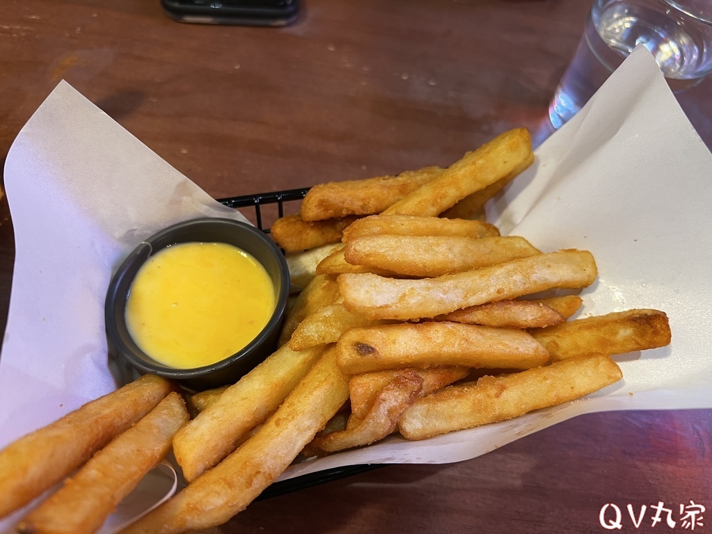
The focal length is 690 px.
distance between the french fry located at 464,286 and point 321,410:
57 mm
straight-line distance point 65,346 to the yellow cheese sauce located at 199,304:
49 mm
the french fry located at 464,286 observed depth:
210 mm
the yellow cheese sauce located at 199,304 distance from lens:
250 mm
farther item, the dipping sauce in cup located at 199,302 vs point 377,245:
The dipping sauce in cup located at 199,302
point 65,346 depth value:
217 mm
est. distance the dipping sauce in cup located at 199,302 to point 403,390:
89 mm
